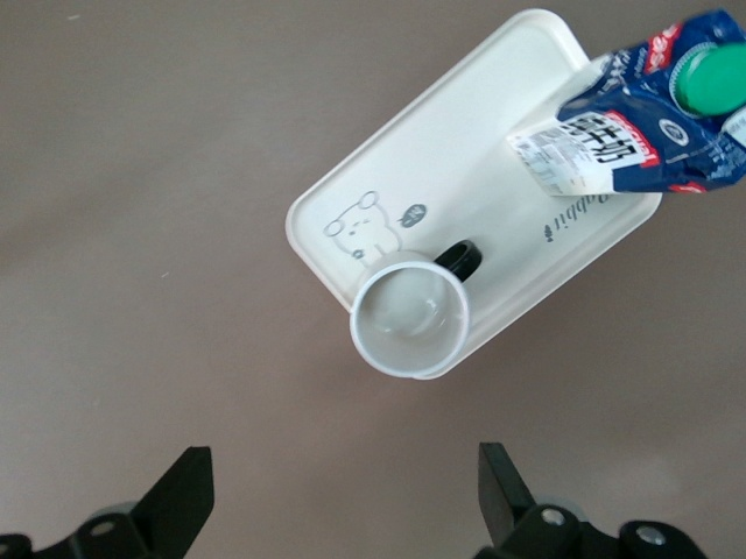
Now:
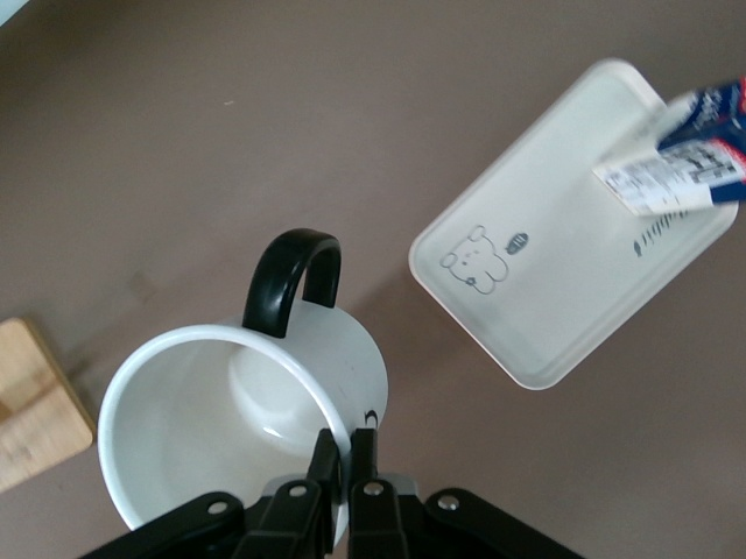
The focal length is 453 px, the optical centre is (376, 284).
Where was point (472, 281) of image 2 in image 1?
[359, 254]
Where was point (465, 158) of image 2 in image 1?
[359, 111]
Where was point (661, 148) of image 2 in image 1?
[561, 117]
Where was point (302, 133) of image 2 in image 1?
[166, 62]
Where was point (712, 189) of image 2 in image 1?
[614, 172]
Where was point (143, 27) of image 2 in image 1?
out of view
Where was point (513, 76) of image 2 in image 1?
[422, 15]
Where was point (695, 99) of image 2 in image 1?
[607, 59]
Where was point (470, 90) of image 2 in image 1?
[369, 27]
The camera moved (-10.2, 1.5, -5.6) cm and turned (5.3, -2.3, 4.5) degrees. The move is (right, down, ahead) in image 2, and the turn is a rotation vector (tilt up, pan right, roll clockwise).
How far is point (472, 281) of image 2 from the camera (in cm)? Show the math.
In image 1: (359, 254)
Lens distortion: small
Corrected for the turn = (359, 254) rotated by (-5.3, 2.3, -4.5) degrees = (377, 297)
Parallax in x = 377 - 472 = -95 px
Pixels from centre = 377 - 376 = 1 px
Depth = (focal length × move right - pixels from centre × move ahead) / parallax = (453 × (-10.2) - 1 × (-5.6)) / (-95) = (-4620.6 - (-5.6)) / (-95) = -4615 / (-95) = 48.6 cm
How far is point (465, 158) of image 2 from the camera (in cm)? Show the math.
In image 1: (359, 111)
Lens distortion: small
Corrected for the turn = (359, 111) rotated by (-5.3, 2.3, -4.5) degrees = (366, 159)
Parallax in x = 366 - 465 = -99 px
Pixels from centre = 366 - 376 = -10 px
Depth = (focal length × move right - pixels from centre × move ahead) / parallax = (453 × (-10.2) - (-10) × (-5.6)) / (-99) = (-4620.6 - 56) / (-99) = -4676.6 / (-99) = 47.2 cm
